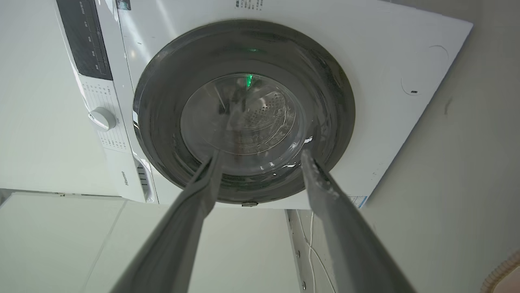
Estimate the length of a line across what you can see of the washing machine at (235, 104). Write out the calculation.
True span ≈ 86.9 cm
Opposite edges: (85, 104), (427, 104)
Span in the image = 427 - 85 = 342 px
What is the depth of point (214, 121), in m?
0.499
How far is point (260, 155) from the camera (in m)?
0.578
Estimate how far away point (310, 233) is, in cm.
115.9
